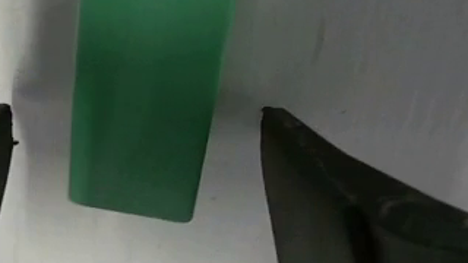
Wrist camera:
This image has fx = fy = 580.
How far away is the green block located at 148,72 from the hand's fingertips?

approx. 1.5 inches

